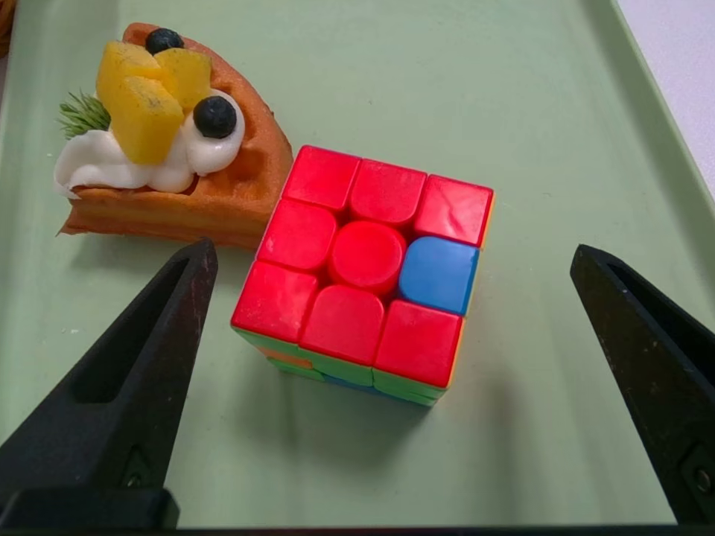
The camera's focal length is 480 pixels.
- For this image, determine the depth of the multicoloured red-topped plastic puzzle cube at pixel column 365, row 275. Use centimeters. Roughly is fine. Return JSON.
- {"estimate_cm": 12}
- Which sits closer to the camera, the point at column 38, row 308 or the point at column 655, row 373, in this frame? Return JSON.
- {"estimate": "point at column 655, row 373"}
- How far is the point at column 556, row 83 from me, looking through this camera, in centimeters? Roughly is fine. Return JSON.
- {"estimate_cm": 21}
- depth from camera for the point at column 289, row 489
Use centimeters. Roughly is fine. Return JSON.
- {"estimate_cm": 16}
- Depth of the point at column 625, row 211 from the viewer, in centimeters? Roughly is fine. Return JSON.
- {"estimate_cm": 18}
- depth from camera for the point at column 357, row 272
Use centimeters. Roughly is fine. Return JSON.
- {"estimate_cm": 12}
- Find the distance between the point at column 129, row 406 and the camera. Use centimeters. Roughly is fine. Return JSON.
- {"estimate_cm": 7}
